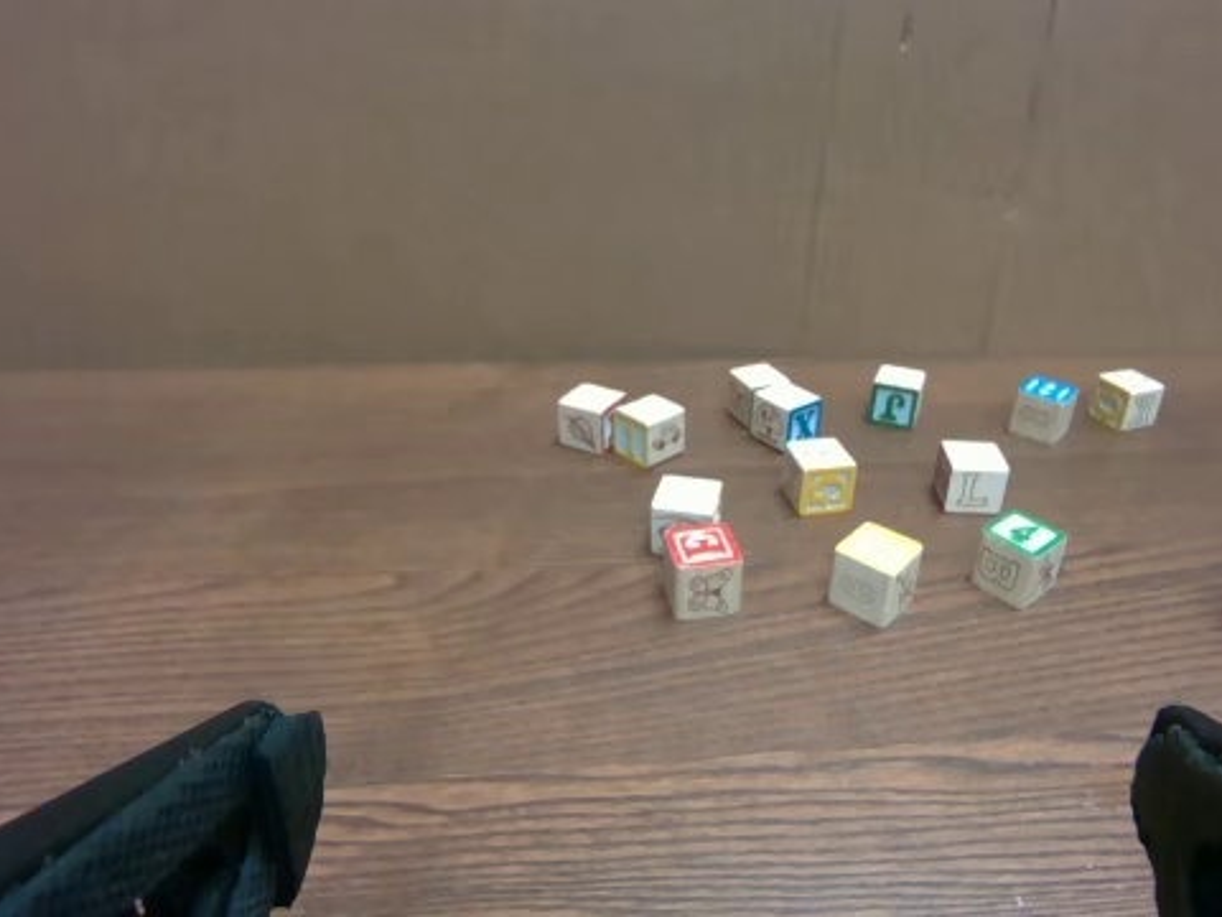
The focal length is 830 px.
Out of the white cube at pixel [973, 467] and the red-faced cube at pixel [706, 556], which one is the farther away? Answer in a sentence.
Of the pair the white cube at pixel [973, 467] and the red-faced cube at pixel [706, 556], the one farther out is the white cube.
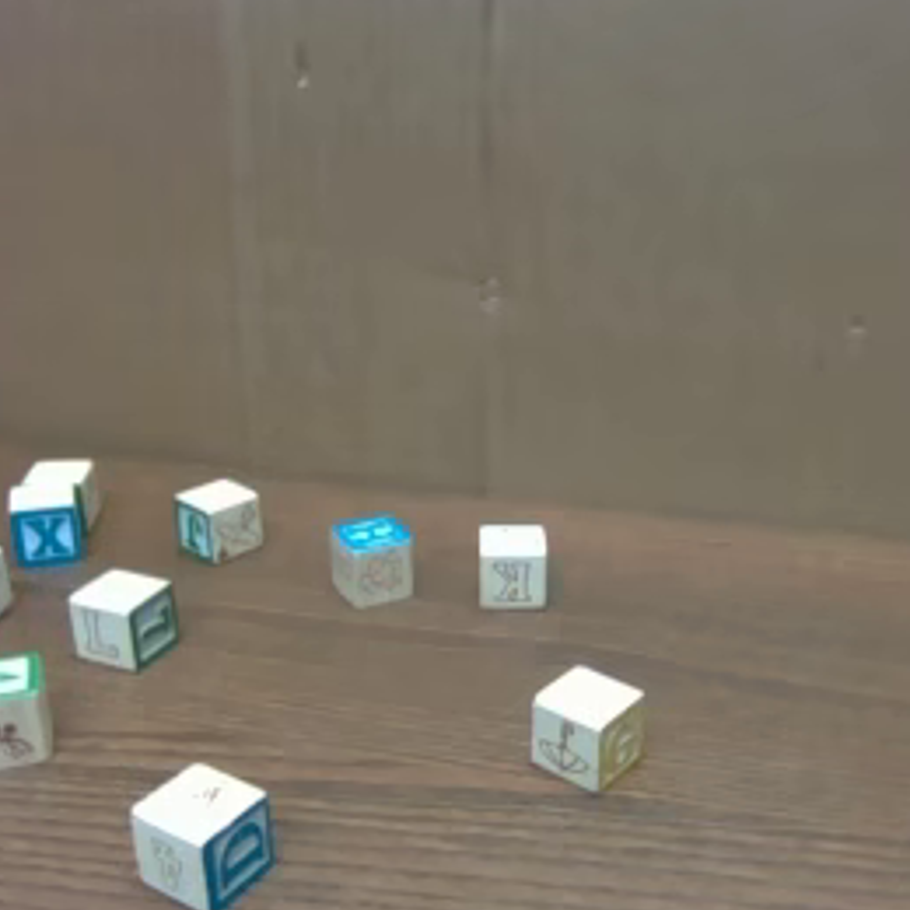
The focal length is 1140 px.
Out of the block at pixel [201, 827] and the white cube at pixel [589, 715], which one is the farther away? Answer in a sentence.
Of the pair the block at pixel [201, 827] and the white cube at pixel [589, 715], the one farther out is the white cube.
